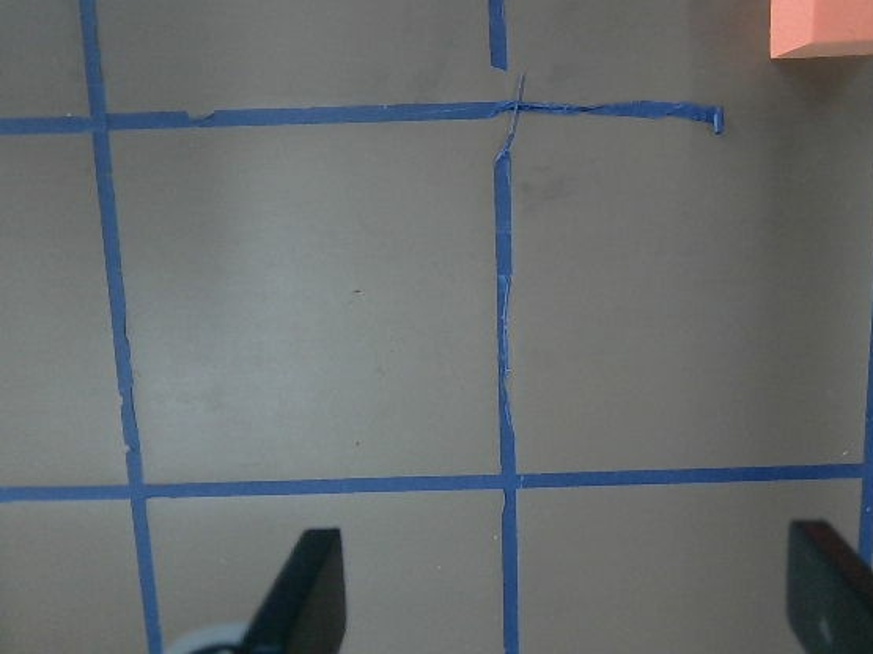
**Question:** Looking at the image, is the blue tape @ (494, 10) situated on the gripper's left or right?
A: left B: right
**Answer:** A

**Question:** Advance the TCP 200 mm along its approach direction: would it remain short of the blue tape @ (494, 10)?
A: No B: Yes
**Answer:** B

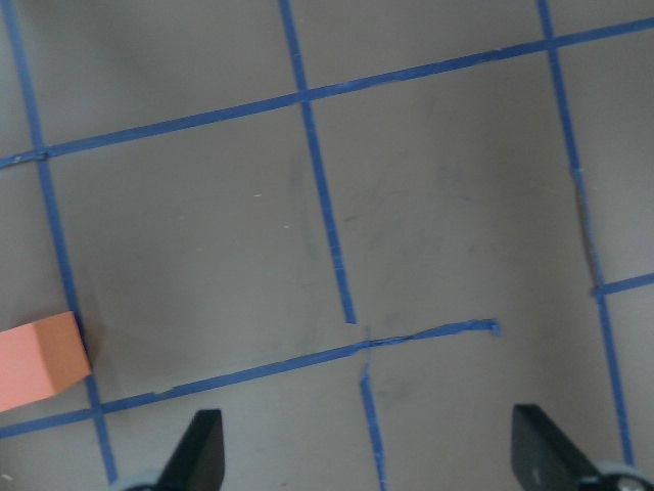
**Question:** Looking at the image, is the blue tape @ (332, 250) situated on the gripper's left or right?
A: right B: left
**Answer:** B

**Question:** Advance the TCP 500 mm along its approach direction: would it remain short of the blue tape @ (332, 250)?
A: No B: Yes
**Answer:** A

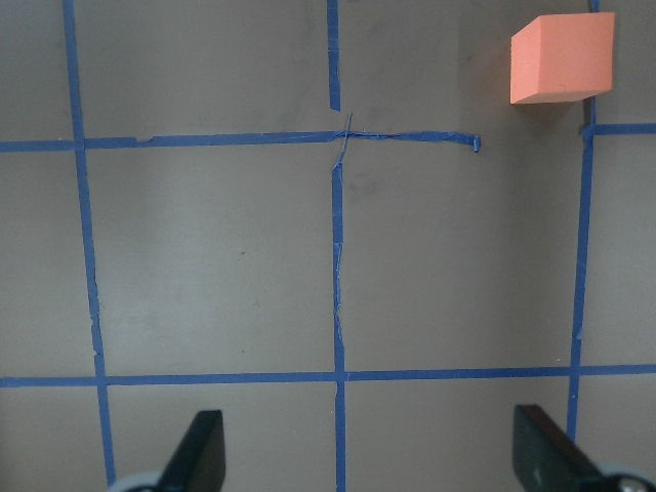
**Question:** Looking at the image, is the orange block situated on the gripper's left or right?
A: left B: right
**Answer:** B

**Question:** Advance the TCP 200 mm along its approach direction: would it remain short of the orange block?
A: Yes B: No
**Answer:** A

